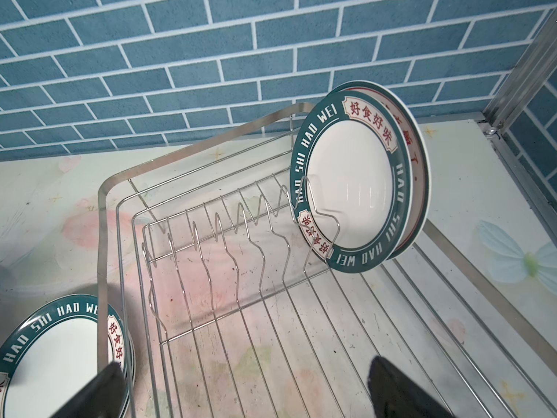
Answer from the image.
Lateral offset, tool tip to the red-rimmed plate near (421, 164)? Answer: right by 143 millimetres
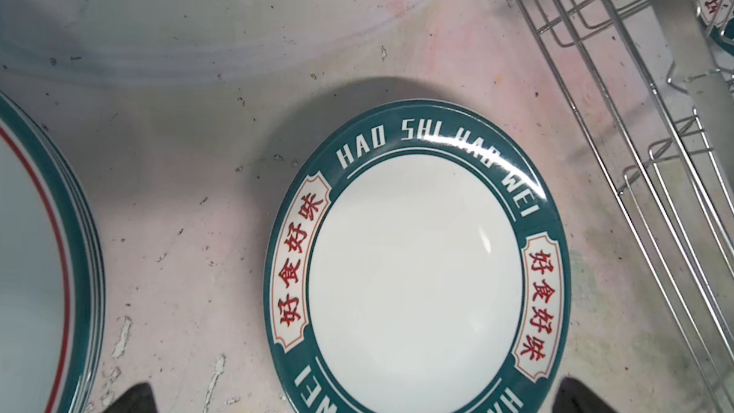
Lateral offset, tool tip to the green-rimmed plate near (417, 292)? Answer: right by 40 millimetres
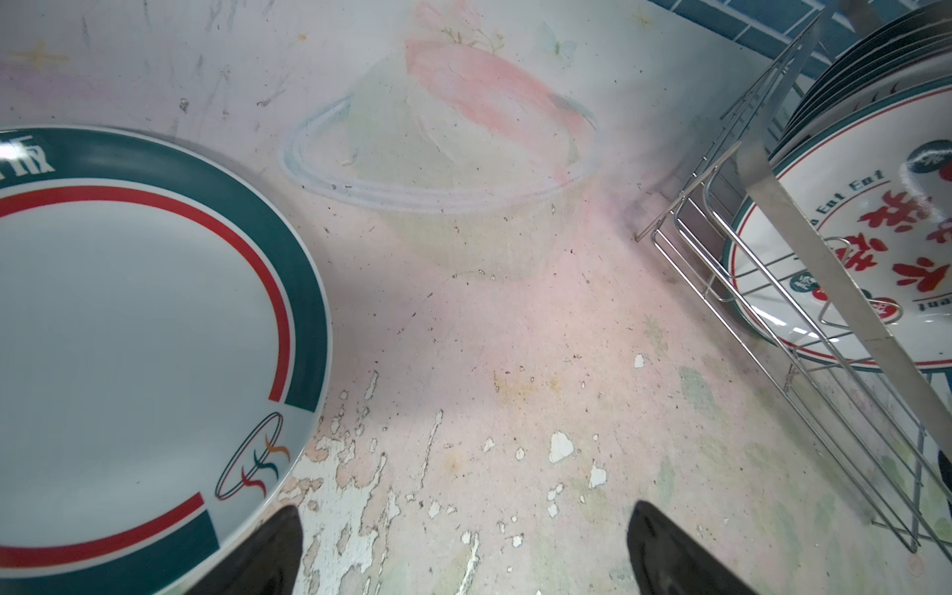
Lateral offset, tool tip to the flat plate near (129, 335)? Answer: left by 164 millimetres
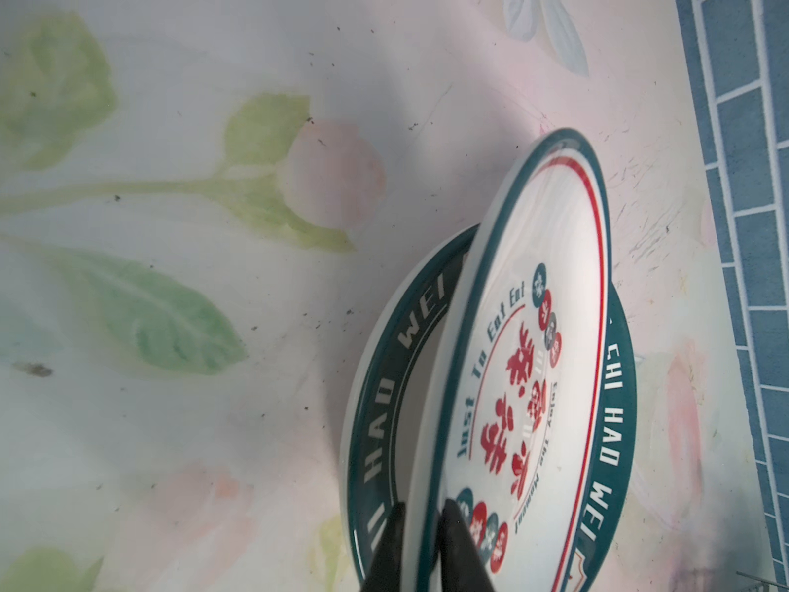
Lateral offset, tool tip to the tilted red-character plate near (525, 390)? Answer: right by 47 millimetres
